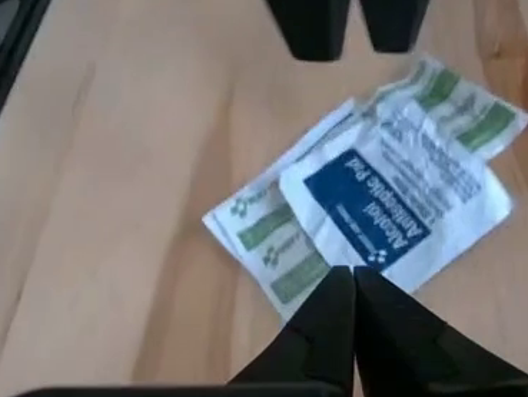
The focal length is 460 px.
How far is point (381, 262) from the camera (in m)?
0.12
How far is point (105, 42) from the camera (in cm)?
21.9
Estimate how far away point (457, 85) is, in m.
0.14
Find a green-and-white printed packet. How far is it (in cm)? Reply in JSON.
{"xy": [252, 224], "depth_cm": 13.7}
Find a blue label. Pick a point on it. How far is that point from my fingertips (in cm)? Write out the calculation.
Where the fingertips would meet: pixel (357, 281), depth ≈ 10.9 cm
Blue label: pixel (379, 224), depth ≈ 12.5 cm
Forward = object depth − fingertip depth = 12.5 − 10.9 = 1.6 cm
Right of the fingertips ≈ 0.8 cm
Down from the fingertips ≈ -1.3 cm
Total distance = √(forward² + right² + down²) = √(1.6² + 0.8² + (-1.3)²) = 2.2 cm
